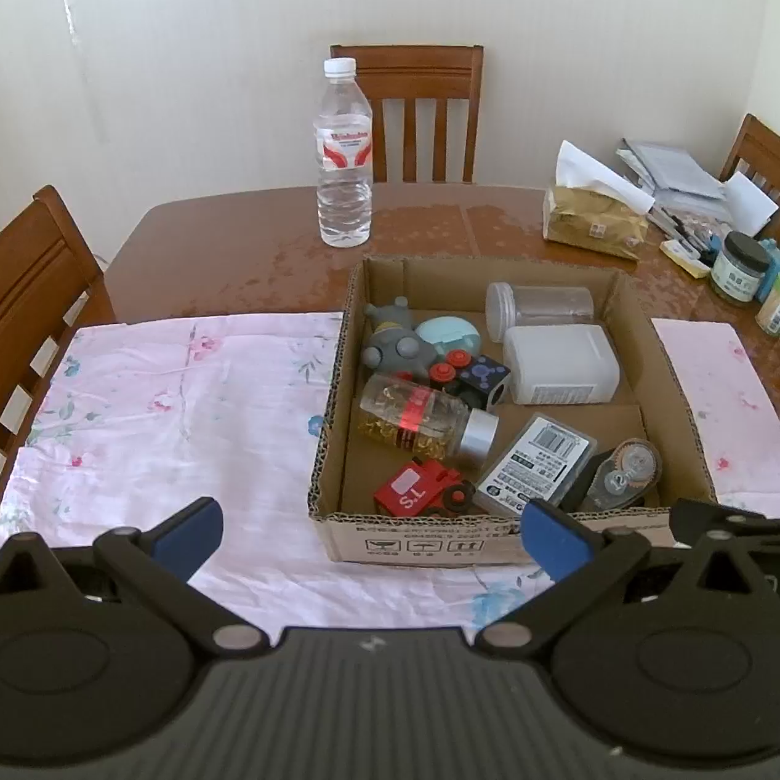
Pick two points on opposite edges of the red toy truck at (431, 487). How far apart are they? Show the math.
True size: about 5.7 cm
Edges: (381, 487), (473, 487)
Size in pixels = 473 - 381 = 92 px
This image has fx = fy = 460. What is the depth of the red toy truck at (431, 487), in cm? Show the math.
Distance from the camera = focal length * true size / size in pixels = 460 * 5.7 / 92 = 28.5 cm
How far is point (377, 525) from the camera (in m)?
0.232
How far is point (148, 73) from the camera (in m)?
0.928
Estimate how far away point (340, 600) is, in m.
0.274
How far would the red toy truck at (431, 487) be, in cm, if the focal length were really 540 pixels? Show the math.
Distance from the camera = focal length * true size / size in pixels = 540 * 5.7 / 92 = 33.5 cm
